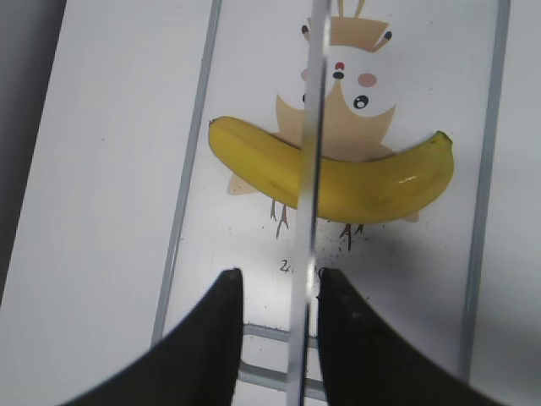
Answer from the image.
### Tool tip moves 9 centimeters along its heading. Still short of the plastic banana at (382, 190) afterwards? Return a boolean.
True

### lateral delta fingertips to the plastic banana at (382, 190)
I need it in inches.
Right by 2.5 inches.

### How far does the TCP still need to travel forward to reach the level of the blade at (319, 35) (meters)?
About 0.221 meters.

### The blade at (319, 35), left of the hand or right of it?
Right.

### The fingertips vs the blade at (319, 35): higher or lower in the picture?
Lower.

